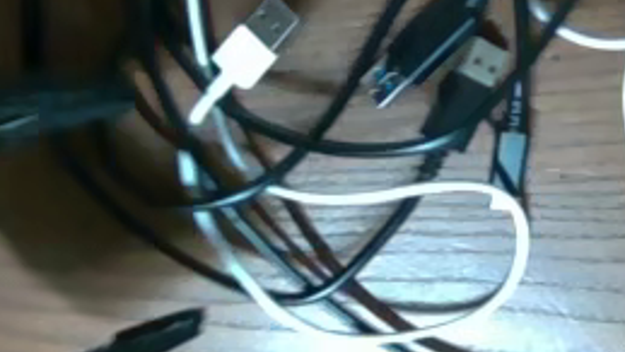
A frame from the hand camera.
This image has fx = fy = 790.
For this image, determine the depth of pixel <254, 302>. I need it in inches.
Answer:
10.6 in from the camera.
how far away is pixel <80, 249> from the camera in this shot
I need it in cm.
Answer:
It's roughly 28.3 cm from the lens.
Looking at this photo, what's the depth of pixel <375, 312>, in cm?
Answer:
Estimated at 25.7 cm.
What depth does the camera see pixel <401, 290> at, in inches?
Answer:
Estimated at 10.0 in.
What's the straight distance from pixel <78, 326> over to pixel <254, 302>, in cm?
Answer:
Best guess: 6.8 cm.
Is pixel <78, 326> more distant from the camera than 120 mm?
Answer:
yes
